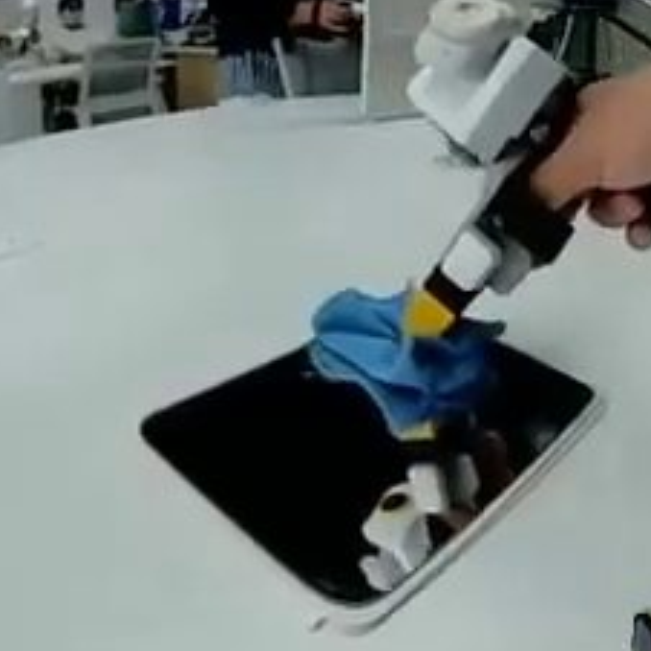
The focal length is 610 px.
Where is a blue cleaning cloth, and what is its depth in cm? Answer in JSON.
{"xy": [421, 381], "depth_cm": 33.1}
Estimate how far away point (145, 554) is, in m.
0.260
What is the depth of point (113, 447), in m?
0.322
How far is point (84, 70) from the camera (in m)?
2.668
